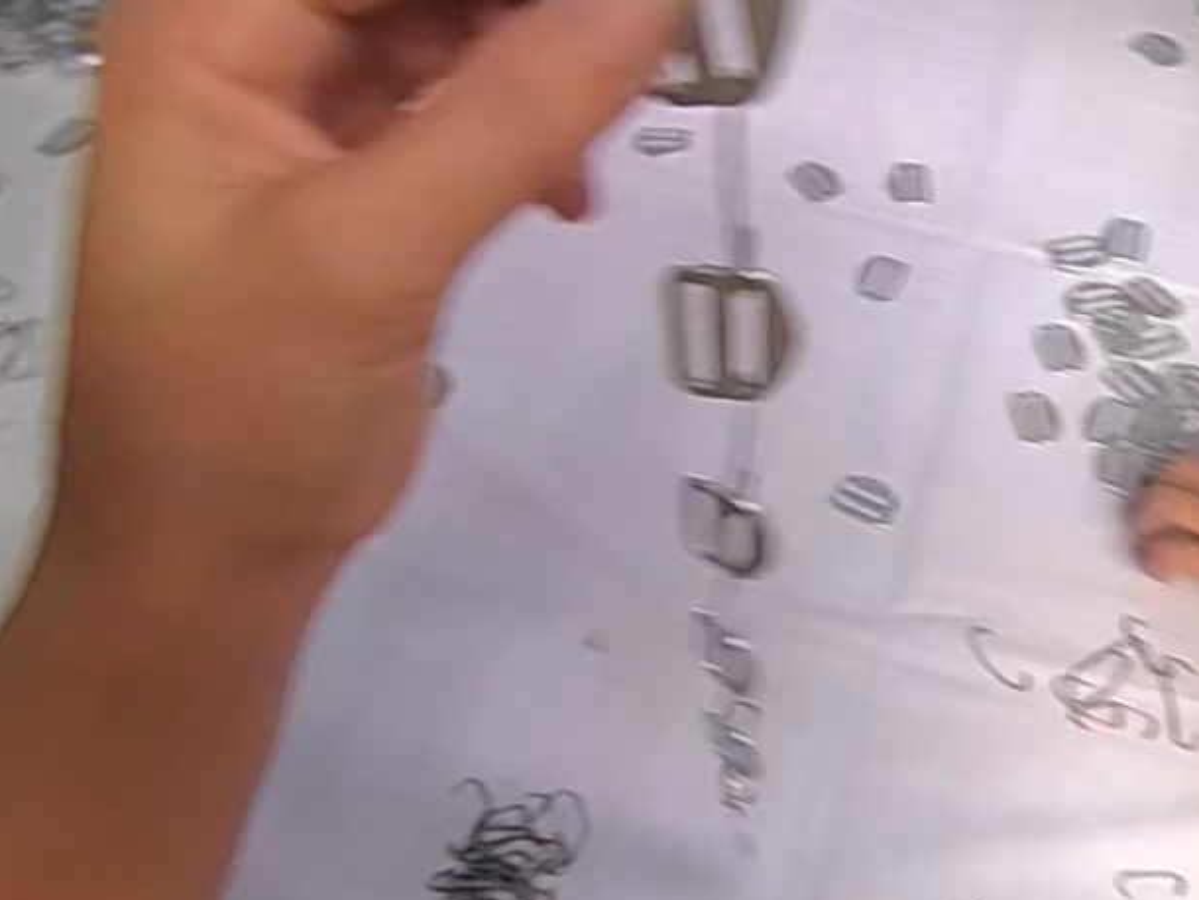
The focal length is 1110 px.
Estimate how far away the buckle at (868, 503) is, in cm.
56.5
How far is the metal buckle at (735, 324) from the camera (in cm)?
20.5
